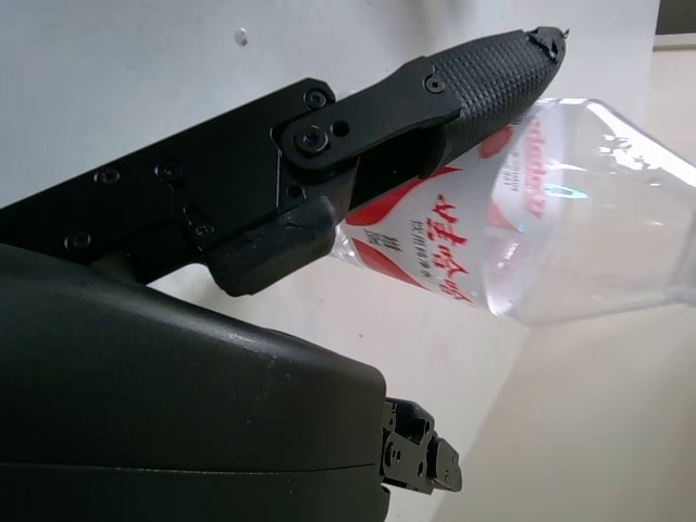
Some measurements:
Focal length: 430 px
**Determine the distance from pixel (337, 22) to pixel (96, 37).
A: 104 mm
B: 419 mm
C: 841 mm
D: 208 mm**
A

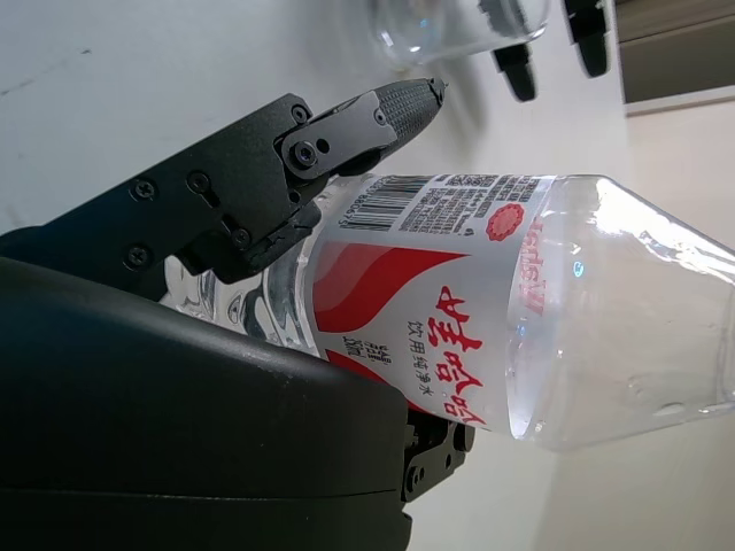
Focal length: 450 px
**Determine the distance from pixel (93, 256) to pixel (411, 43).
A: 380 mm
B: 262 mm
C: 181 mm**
B

